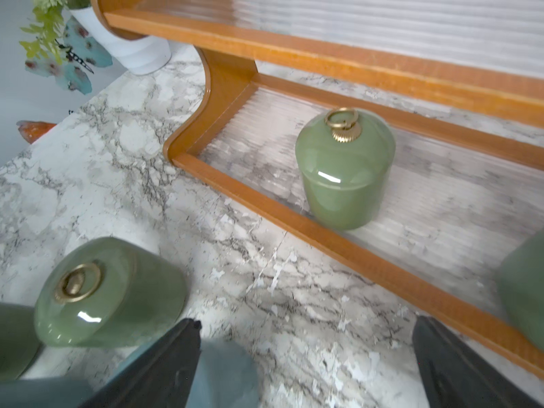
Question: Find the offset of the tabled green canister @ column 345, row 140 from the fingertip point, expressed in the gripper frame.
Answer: Right 2.5 centimetres, up 5.3 centimetres, forward 9.8 centimetres.

